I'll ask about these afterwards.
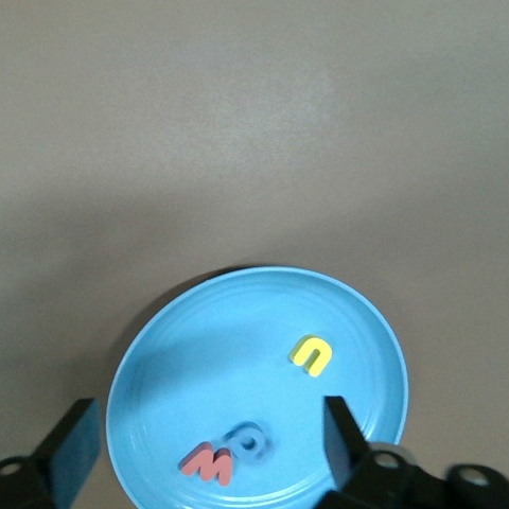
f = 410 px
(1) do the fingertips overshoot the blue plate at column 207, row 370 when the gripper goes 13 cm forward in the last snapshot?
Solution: yes
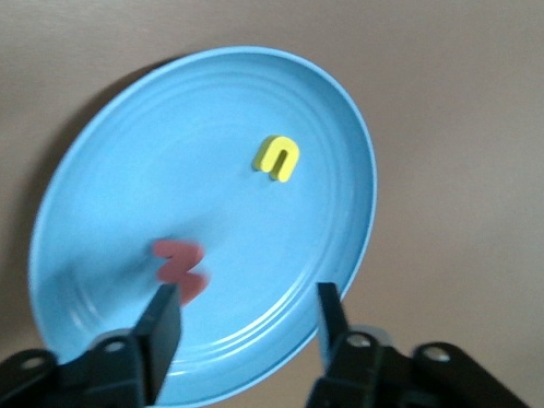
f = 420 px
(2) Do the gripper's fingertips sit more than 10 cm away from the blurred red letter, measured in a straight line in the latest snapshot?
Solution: no
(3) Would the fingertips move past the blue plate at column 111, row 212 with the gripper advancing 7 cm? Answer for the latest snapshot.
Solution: yes
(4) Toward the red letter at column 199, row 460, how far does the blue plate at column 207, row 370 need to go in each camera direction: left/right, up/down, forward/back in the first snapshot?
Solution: left 1 cm; down 6 cm; forward 0 cm
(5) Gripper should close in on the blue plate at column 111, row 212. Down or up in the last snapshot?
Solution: up
